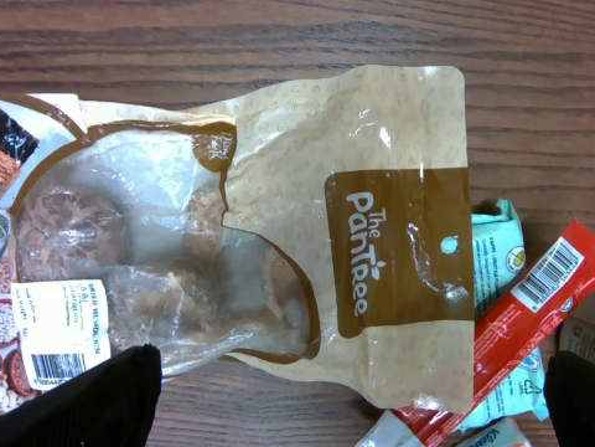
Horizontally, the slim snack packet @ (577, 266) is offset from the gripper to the right.
